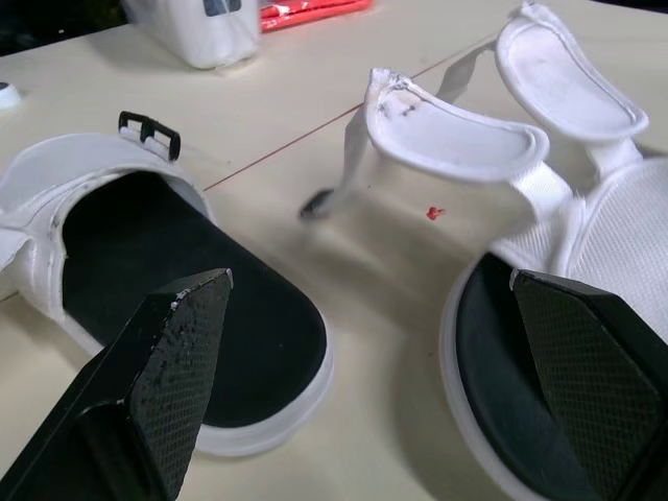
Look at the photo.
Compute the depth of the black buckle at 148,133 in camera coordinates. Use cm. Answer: It's roughly 22.3 cm from the lens.
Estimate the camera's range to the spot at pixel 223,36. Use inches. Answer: That's 15.0 in.
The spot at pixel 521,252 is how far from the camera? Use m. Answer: About 0.162 m from the camera.
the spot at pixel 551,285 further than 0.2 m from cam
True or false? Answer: false
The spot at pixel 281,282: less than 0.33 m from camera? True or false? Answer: true
